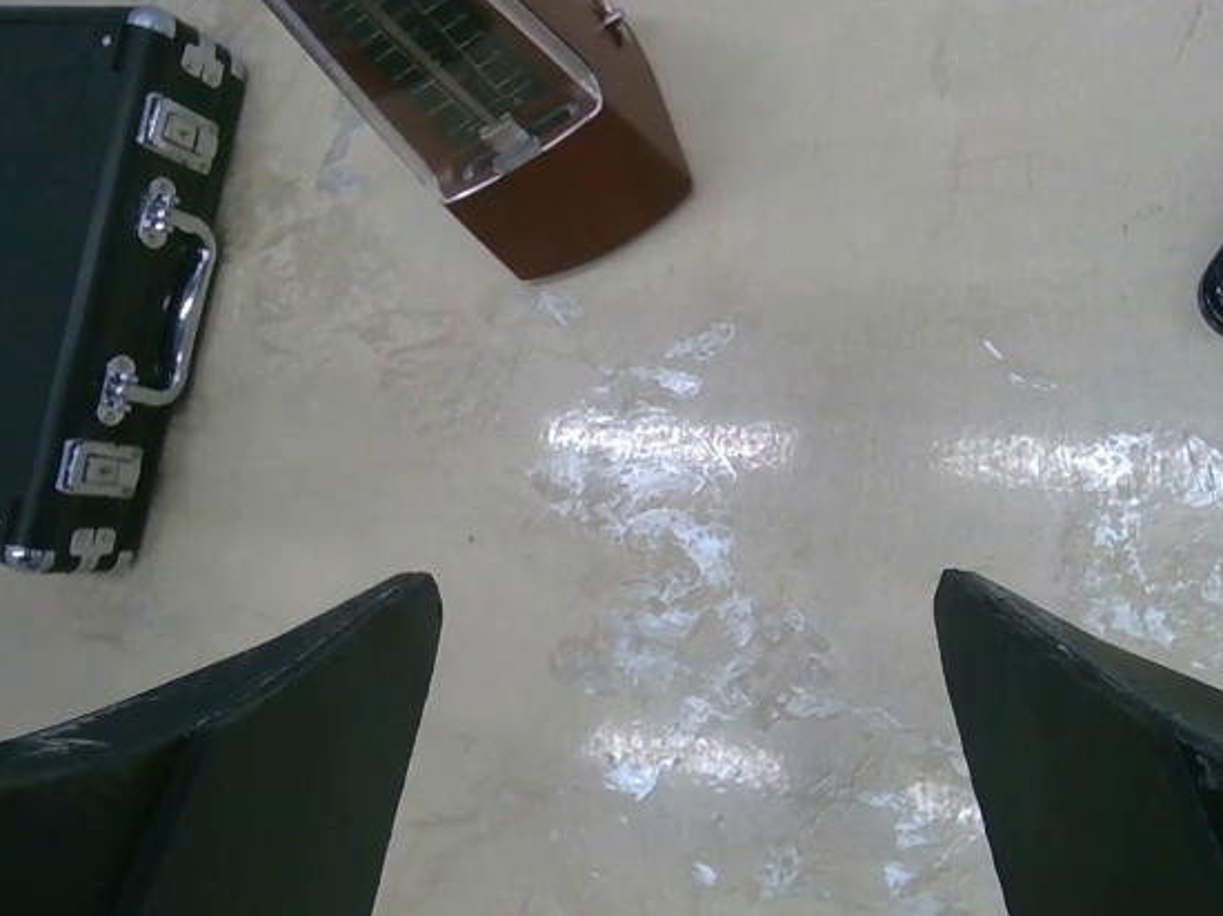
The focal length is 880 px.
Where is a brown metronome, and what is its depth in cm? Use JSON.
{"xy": [483, 56], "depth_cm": 29.8}
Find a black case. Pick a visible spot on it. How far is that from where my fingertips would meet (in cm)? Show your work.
Where the fingertips would meet: pixel (683, 592), depth ~ 14.9 cm
Black case: pixel (98, 107), depth ~ 44.2 cm
Ahead = object depth - fingertip depth = 44.2 - 14.9 = 29.3 cm
Right of the fingertips ~ -30.2 cm
Down from the fingertips ~ -21.2 cm
Total distance = sqrt(ahead**2 + right**2 + down**2) = sqrt(29.3**2 + (-30.2)**2 + (-21.2)**2) = 47.1 cm
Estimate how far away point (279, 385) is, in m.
0.461
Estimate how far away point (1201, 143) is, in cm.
30.9
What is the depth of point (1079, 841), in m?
0.096
